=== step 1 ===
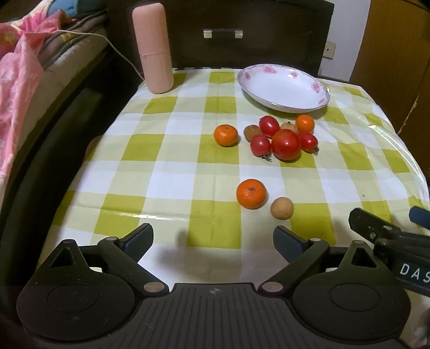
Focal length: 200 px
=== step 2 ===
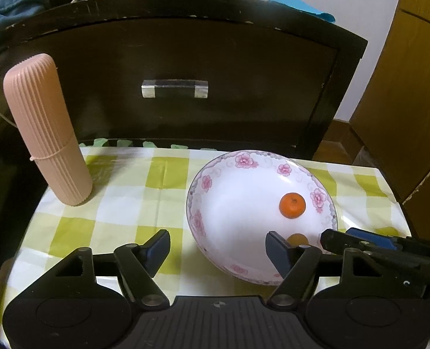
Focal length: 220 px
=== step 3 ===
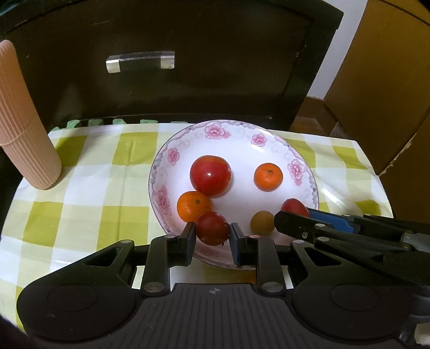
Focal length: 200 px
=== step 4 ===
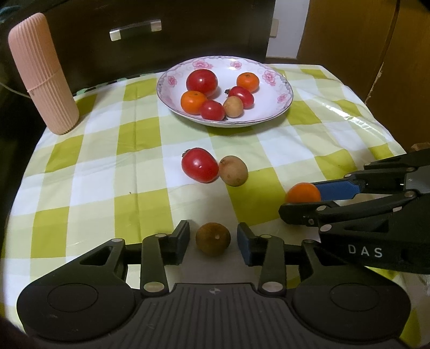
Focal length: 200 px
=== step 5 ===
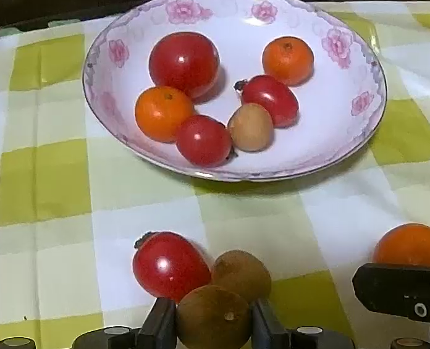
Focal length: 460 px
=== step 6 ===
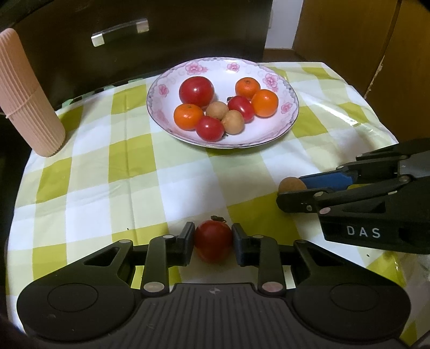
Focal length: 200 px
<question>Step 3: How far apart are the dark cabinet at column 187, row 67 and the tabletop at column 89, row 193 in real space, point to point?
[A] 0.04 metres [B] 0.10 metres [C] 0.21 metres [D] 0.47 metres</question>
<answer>C</answer>
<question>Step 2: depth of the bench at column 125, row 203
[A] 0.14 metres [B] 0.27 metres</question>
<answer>B</answer>
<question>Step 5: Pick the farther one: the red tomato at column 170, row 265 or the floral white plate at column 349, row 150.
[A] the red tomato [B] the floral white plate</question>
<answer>B</answer>
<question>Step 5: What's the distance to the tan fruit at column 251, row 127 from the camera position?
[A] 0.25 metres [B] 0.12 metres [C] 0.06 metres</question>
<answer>A</answer>
